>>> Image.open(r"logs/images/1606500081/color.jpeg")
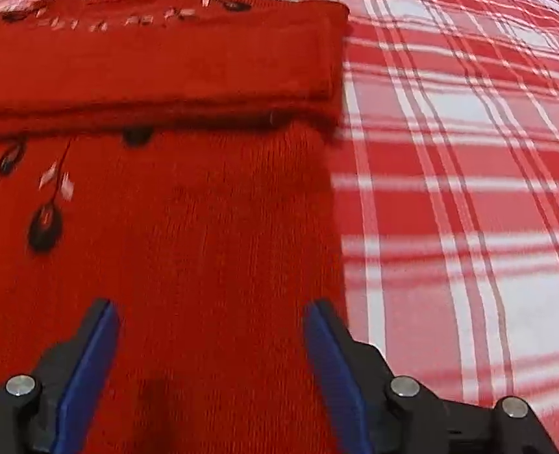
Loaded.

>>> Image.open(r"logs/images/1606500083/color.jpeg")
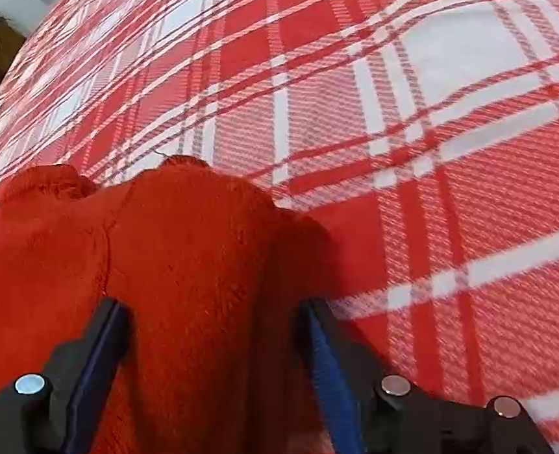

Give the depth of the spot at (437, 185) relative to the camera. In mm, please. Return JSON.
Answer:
{"value_mm": 125}
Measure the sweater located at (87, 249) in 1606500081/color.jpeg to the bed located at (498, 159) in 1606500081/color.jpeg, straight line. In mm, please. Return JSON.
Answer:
{"value_mm": 229}
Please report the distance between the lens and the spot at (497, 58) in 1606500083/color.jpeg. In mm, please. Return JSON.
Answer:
{"value_mm": 128}
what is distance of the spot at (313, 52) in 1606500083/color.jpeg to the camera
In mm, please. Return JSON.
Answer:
{"value_mm": 188}
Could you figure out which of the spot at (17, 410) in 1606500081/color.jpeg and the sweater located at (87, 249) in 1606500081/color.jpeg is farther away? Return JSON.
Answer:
{"value": "sweater located at (87, 249) in 1606500081/color.jpeg"}
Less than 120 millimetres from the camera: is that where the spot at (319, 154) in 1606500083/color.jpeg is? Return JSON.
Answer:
{"value": false}
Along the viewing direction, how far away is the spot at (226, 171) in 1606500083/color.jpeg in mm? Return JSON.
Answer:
{"value_mm": 182}
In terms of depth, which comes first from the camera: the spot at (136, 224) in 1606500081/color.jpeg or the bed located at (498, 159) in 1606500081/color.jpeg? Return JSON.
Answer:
{"value": "spot at (136, 224) in 1606500081/color.jpeg"}
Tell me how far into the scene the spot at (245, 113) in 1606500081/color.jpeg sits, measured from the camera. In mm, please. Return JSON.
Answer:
{"value_mm": 204}
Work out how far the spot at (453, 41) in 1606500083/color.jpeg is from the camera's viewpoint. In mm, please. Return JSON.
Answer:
{"value_mm": 143}
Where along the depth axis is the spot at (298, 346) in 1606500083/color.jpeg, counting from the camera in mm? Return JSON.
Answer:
{"value_mm": 121}
